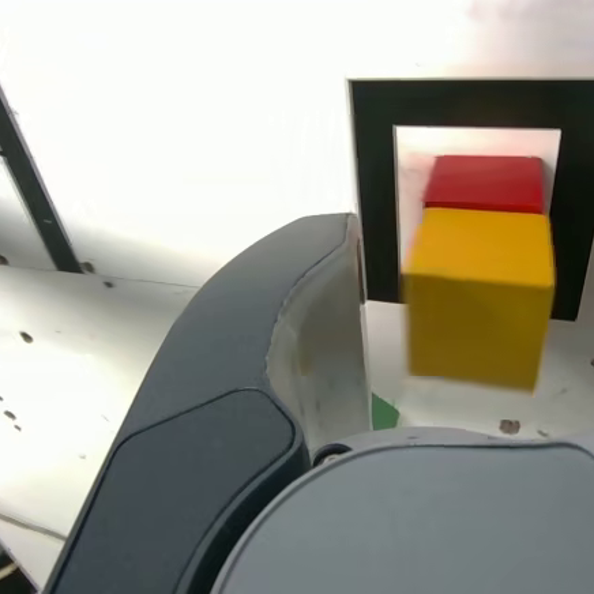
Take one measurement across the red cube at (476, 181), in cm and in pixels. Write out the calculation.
Real size ≈ 4.1 cm
Edges: (429, 179), (547, 185)
Size in pixels = √((547 − 429)² + (185 − 179)²) = 118 px
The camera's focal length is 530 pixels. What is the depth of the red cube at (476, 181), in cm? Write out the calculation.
Depth = focal length × real size ÷ size in pixels = 530 × 4.1 ÷ 118 = 18.4 cm
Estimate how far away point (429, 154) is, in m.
0.210
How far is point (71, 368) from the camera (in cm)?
36.6
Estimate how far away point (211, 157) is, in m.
0.238
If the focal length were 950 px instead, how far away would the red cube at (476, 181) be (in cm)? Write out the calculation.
Depth = focal length × real size ÷ size in pixels = 950 × 4.1 ÷ 118 = 33.0 cm
